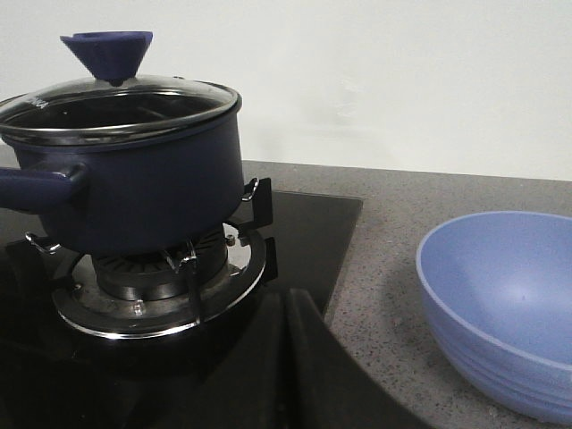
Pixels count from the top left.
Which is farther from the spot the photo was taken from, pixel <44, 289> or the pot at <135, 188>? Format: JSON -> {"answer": "pixel <44, 289>"}
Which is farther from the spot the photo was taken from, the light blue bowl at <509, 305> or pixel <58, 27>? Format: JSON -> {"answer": "pixel <58, 27>"}
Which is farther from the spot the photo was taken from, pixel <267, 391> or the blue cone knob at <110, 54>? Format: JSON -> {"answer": "blue cone knob at <110, 54>"}
